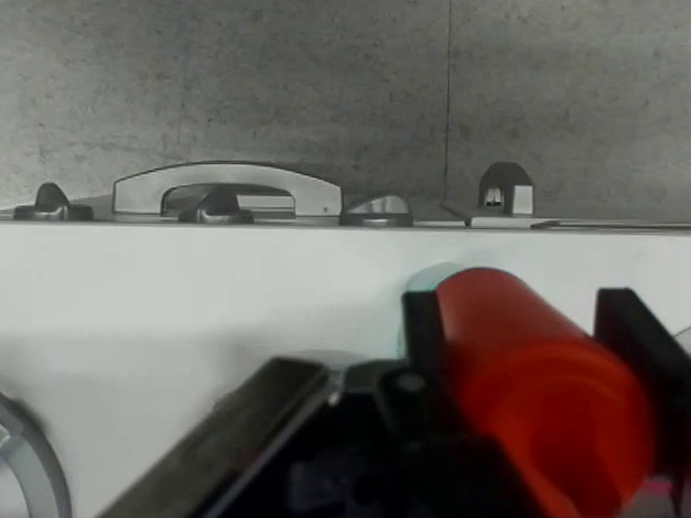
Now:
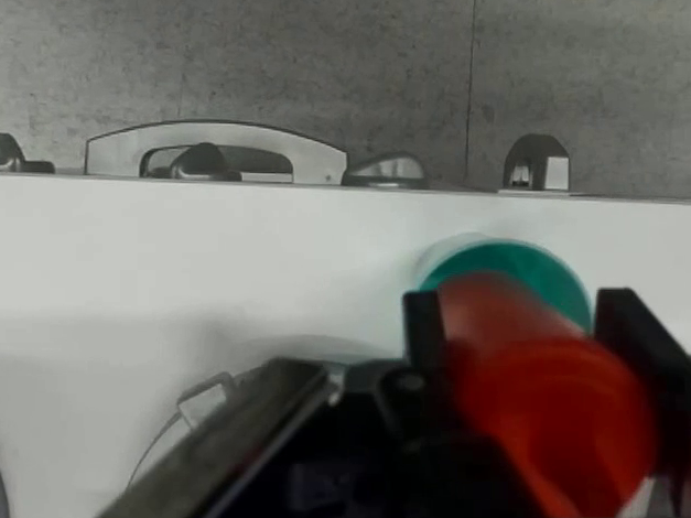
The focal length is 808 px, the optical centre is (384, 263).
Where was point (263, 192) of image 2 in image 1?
[277, 233]
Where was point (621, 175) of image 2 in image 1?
[588, 187]
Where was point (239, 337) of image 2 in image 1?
[260, 353]
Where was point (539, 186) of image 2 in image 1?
[508, 211]
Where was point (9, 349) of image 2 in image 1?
[69, 368]
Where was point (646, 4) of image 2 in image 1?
[607, 30]
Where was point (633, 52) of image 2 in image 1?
[596, 73]
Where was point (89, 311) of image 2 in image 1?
[135, 334]
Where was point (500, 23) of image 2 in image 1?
[474, 50]
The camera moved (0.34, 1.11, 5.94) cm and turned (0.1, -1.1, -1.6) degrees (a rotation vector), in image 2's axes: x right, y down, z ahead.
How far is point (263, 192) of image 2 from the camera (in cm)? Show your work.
Same point in image 1: (277, 233)
Lens distortion: small
Without the rotation = (277, 233) rotated by (-0.1, 1.1, 1.6) degrees = (294, 232)
Shift in y = 232 − 192 = 40 px
Pixels from centre = 232 − 263 = -31 px
Depth = (focal length × move down − pixels from centre × move ahead) / shift = (808 × 1.11 − (-31) × 5.94) / 40 = (896.88 − (-184.14)) / 40 = 1081.02 / 40 = 27.0 cm
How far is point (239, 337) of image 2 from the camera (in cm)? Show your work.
Same point in image 1: (260, 353)
Lens distortion: small
Without the rotation = (260, 353) rotated by (-0.1, 1.1, 1.6) degrees = (273, 351)
Shift in x = 273 − 239 = 34 px
Pixels from centre = 273 − 384 = -111 px
Depth = (focal length × move right − pixels from centre × move ahead) / shift = (808 × 0.34 − (-111) × 5.94) / 34 = (274.72 − (-659.34)) / 34 = 934.06 / 34 = 27.5 cm
